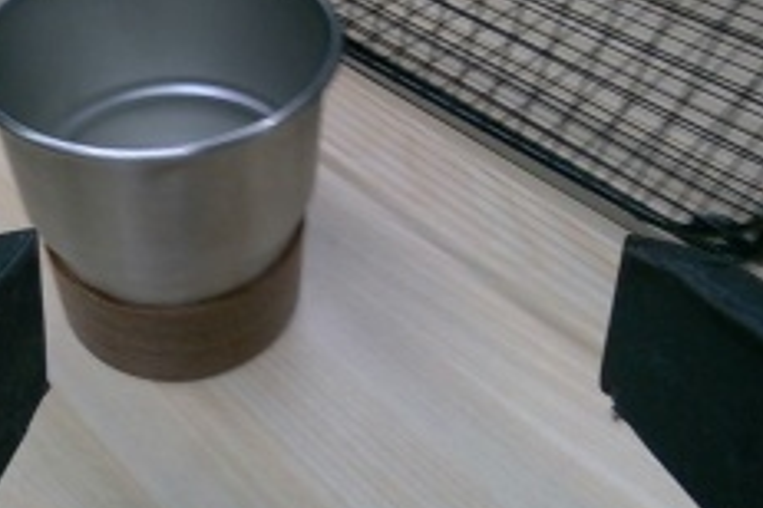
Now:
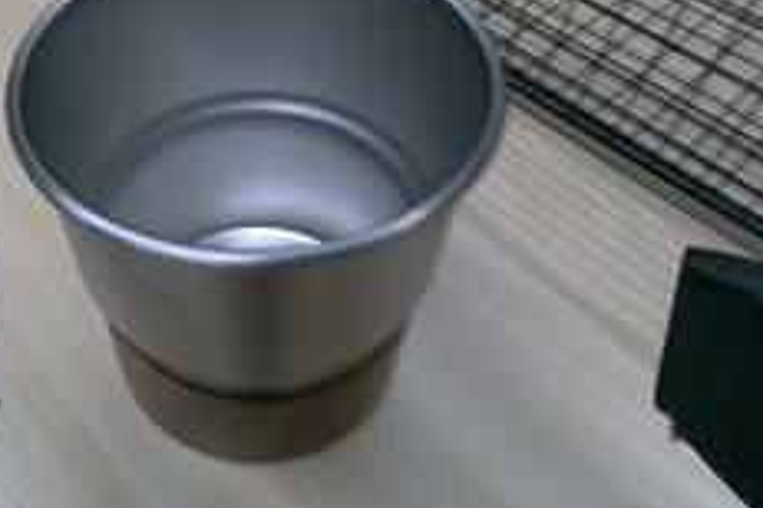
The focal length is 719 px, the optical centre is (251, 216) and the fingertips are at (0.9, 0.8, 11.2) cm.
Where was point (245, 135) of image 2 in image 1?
[166, 114]
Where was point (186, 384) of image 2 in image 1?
[112, 299]
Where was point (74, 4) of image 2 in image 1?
out of view
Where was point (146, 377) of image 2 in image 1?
[82, 301]
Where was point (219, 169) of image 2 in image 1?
[146, 144]
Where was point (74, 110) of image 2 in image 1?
[21, 79]
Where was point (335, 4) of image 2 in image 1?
[227, 1]
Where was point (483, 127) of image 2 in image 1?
[326, 56]
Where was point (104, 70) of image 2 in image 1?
[46, 52]
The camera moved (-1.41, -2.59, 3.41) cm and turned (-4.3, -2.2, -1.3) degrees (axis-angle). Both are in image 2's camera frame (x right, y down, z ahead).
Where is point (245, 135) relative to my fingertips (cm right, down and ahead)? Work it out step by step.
In image 1: (166, 114)
Lens distortion: small
Without the rotation = (166, 114) rotated by (4.3, 2.2, 1.3) degrees = (196, 57)
Parallax in y = 57 - 135 = -78 px
Pixels from centre = 57 - 216 = -159 px
Depth = (focal length * move down - pixels from centre * move ahead) / parallax = (719 * (-2.59) - (-159) * 3.41) / (-78) = (-1862.21 - (-542.19)) / (-78) = -1320.02 / (-78) = 16.9 cm
Right of the camera = (x - centre x) * depth / focal length = (245 - 251) * 16.9 / 719 = -0.1 cm
Down from the camera = (y - centre y) * depth / focal length = (135 - 216) * 16.9 / 719 = -1.9 cm
From the fingertips = (right, down, depth) - fingertips = (-0.1, -1.9, 16.9) - (0.9, 0.8, 11.2) = (-1.0, -2.7, 5.7) cm
Would closing now pinch that exact spot? no
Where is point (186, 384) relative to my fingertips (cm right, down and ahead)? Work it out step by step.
In image 1: (112, 299)
Lens distortion: small
Without the rotation = (112, 299) rotated by (4.3, 2.2, 1.3) degrees = (140, 242)
Parallax in y = 242 - 384 = -142 px
Pixels from centre = 242 - 216 = 26 px
Depth = (focal length * move down - pixels from centre * move ahead) / parallax = (719 * (-2.59) - 26 * 3.41) / (-142) = (-1862.21 - 88.66) / (-142) = -1950.87 / (-142) = 13.7 cm
Right of the camera = (x - centre x) * depth / focal length = (186 - 251) * 13.7 / 719 = -1.2 cm
Down from the camera = (y - centre y) * depth / focal length = (384 - 216) * 13.7 / 719 = 3.2 cm
From the fingertips = (right, down, depth) - fingertips = (-1.2, 3.2, 13.7) - (0.9, 0.8, 11.2) = (-2.1, 2.4, 2.5) cm
Would closing now pinch that exact spot? no
